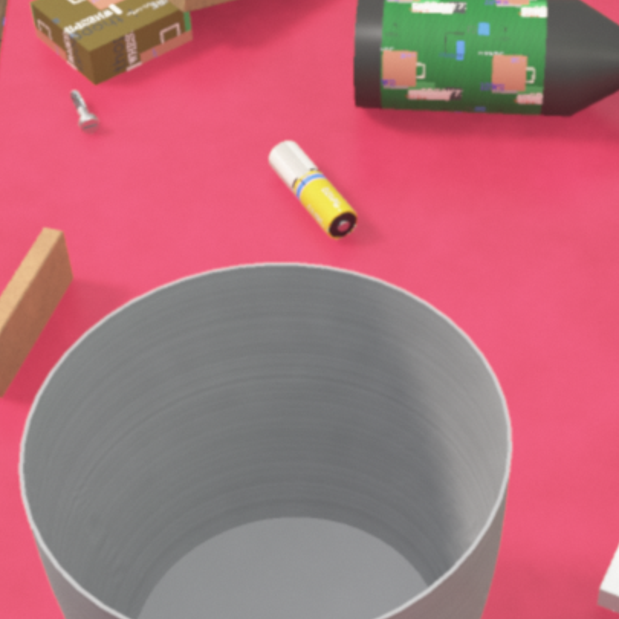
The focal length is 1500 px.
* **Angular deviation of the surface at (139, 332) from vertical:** 1 degree
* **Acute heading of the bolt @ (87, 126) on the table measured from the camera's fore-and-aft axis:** 20 degrees
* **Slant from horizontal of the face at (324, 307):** 88 degrees
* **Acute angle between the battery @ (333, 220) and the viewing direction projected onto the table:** 26 degrees
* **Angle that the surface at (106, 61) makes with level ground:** 90 degrees
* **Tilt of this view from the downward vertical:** 44 degrees
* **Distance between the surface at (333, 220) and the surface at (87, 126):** 0.165m
